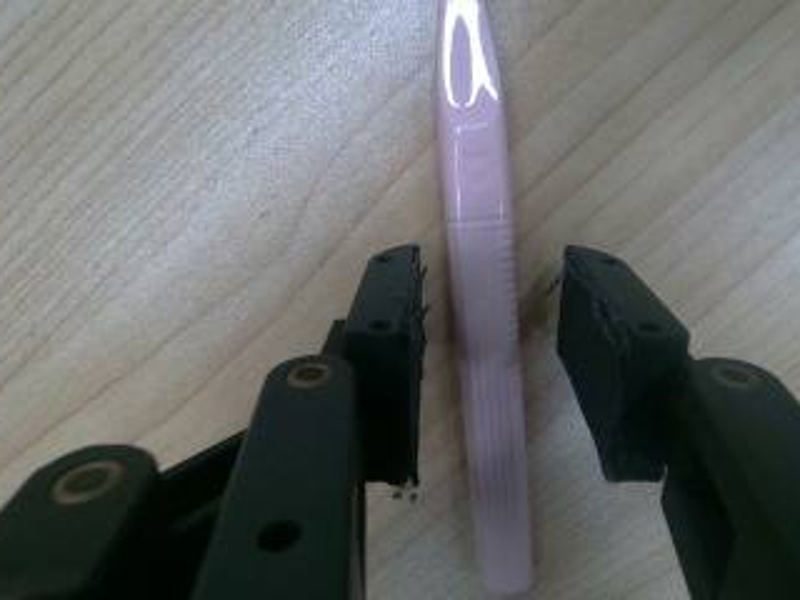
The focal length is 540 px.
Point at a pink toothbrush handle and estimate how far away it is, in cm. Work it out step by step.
Pixel: (478, 288)
Edges: (453, 298), (516, 294)
Size in pixels = √((516 - 453)² + (298 - 294)²) = 63 px
Real size ≈ 1.2 cm
Distance from the camera = focal length · real size / size in pixels = 540 · 1.2 / 63 = 10.3 cm
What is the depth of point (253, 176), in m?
0.105
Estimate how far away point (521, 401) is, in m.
0.115
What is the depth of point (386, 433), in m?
0.078
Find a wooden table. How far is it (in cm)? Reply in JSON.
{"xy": [153, 161], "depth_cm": 10.4}
